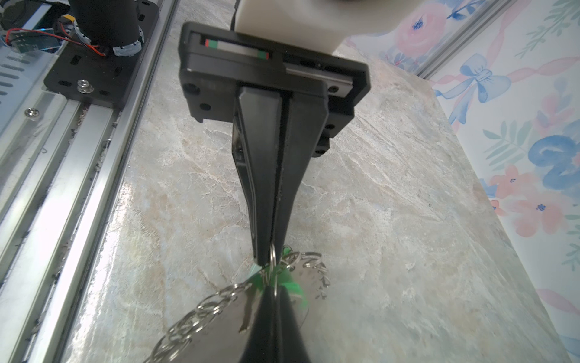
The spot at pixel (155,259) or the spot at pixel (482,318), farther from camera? spot at pixel (482,318)
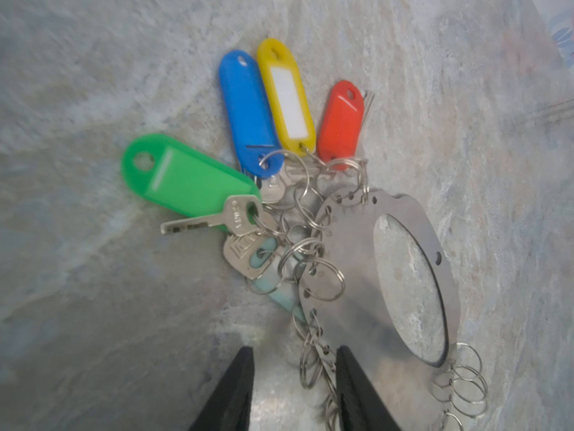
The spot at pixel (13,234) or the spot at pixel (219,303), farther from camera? spot at pixel (219,303)
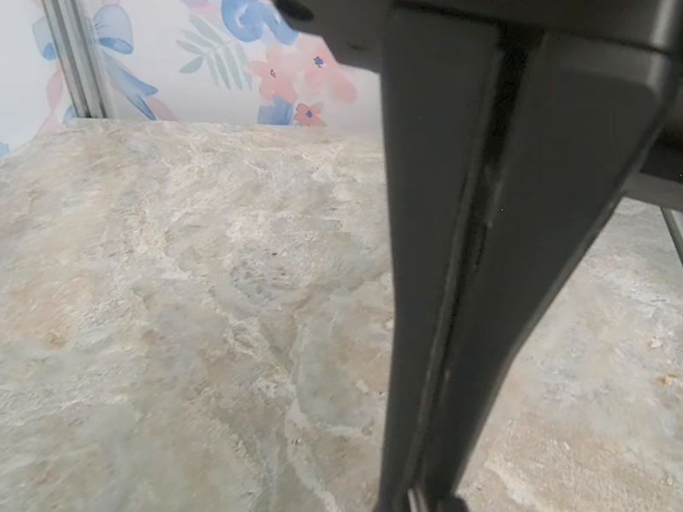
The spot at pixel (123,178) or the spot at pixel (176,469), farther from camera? spot at pixel (123,178)
